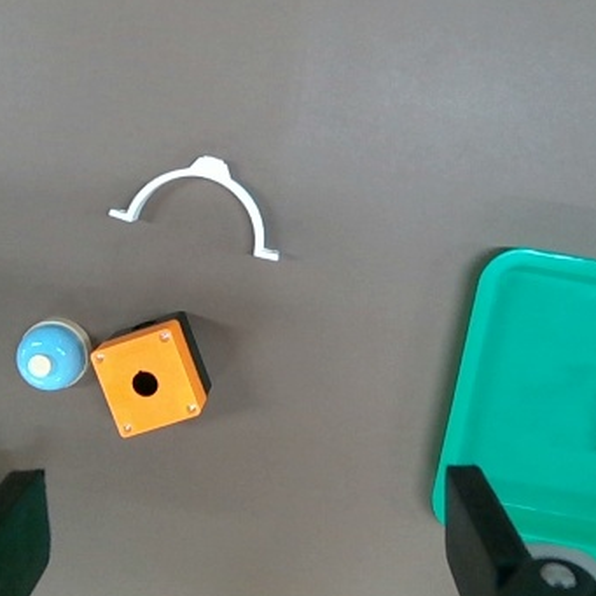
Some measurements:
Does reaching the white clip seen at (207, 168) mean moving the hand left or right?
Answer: For the white clip seen at (207, 168), it's left.
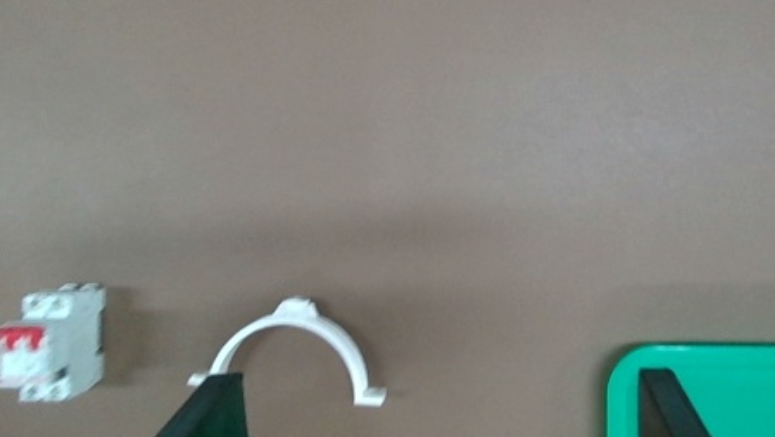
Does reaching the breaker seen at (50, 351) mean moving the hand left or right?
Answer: For the breaker seen at (50, 351), it's left.
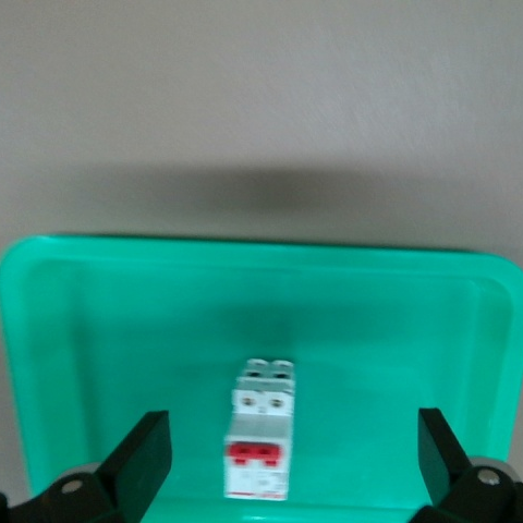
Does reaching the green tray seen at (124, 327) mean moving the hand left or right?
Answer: For the green tray seen at (124, 327), it's left.
